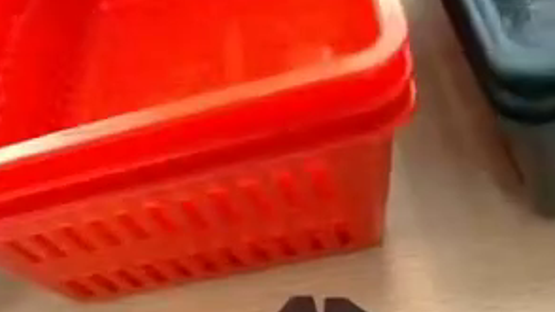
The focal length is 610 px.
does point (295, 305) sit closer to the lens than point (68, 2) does yes
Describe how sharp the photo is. The photo is blurry, with soft edges and little fine detail.
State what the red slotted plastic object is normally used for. Holding or carrying items
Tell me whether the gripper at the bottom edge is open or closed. Nearly closed
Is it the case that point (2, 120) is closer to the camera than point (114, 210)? no
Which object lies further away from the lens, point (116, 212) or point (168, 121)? point (116, 212)
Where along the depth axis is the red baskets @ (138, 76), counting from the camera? 21.6 cm
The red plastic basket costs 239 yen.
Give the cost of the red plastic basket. The red plastic basket costs 239 yen.
